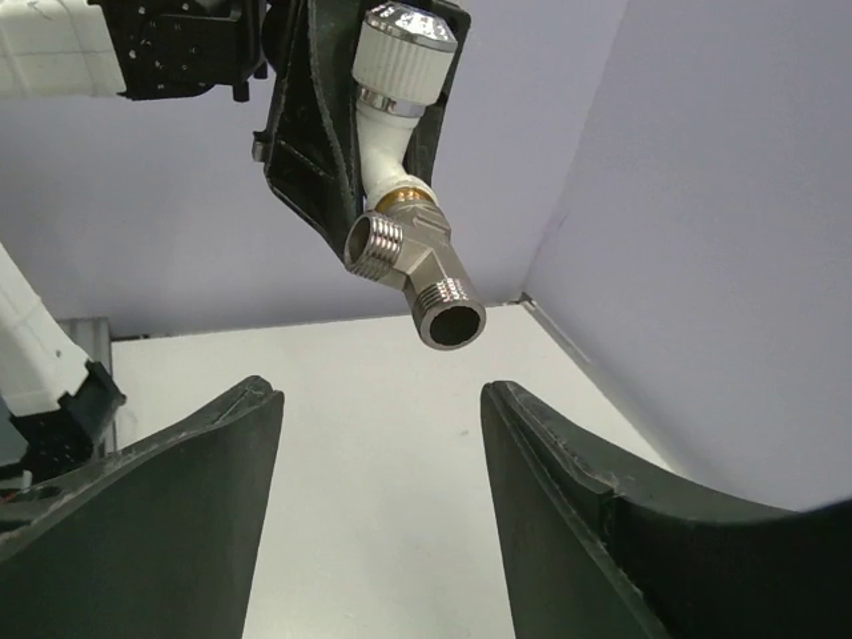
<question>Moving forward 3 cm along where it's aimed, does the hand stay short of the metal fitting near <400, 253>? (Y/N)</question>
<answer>Y</answer>
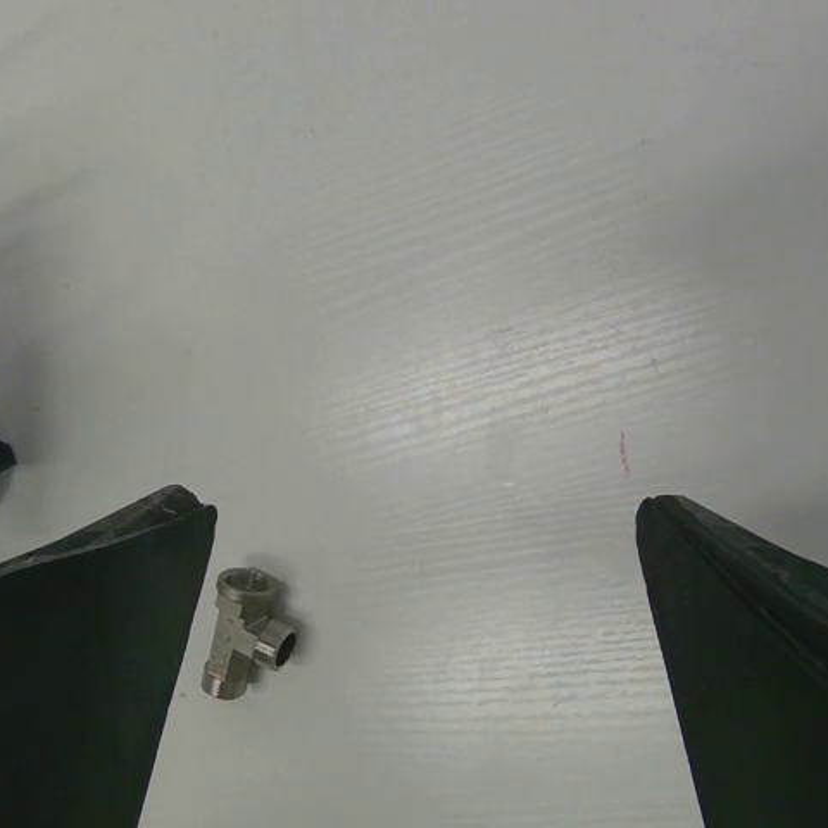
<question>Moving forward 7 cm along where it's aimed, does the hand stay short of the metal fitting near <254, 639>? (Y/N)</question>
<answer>N</answer>
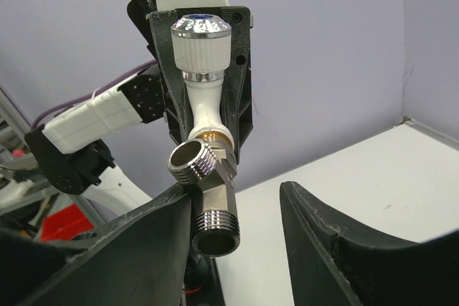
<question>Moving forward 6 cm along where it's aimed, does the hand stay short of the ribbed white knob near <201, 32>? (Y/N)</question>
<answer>Y</answer>
